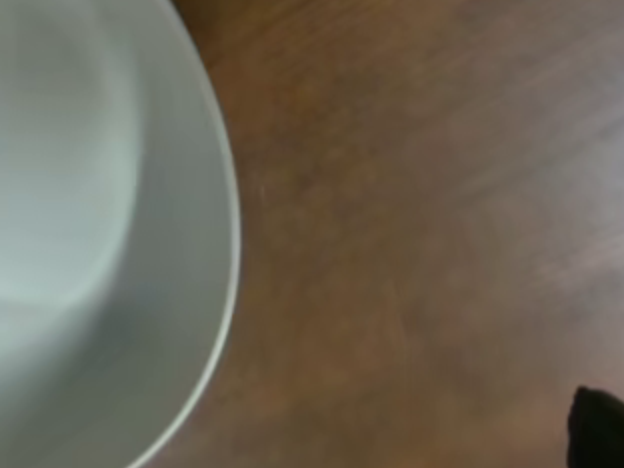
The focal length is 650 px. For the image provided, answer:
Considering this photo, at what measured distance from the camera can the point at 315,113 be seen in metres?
0.19

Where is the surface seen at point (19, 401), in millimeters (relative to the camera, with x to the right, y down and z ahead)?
(-104, 59, 225)

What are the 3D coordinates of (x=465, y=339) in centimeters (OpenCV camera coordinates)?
(4.9, 3.4, 21.8)

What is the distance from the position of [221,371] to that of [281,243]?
0.05 metres

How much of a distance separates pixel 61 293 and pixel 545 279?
15.8 cm

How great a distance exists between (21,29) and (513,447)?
211 millimetres

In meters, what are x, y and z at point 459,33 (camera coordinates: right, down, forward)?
(0.041, -0.057, 0.182)

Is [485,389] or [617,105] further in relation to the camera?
[485,389]

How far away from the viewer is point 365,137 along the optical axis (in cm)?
19.4

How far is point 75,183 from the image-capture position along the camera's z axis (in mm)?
203

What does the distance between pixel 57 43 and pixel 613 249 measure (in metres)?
0.18

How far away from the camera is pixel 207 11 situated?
182 mm

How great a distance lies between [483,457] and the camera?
234 millimetres

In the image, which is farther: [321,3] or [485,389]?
[485,389]

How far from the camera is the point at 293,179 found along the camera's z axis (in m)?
0.20

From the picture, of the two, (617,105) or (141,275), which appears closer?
(617,105)

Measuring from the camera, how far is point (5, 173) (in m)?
0.20

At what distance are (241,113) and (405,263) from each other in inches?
2.74

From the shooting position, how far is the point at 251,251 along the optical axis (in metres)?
0.21

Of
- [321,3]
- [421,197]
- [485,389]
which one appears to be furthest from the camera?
[485,389]

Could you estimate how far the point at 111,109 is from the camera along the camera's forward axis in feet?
0.64

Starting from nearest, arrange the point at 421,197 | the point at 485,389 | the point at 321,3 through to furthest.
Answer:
the point at 321,3 < the point at 421,197 < the point at 485,389

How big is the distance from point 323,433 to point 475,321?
67 millimetres
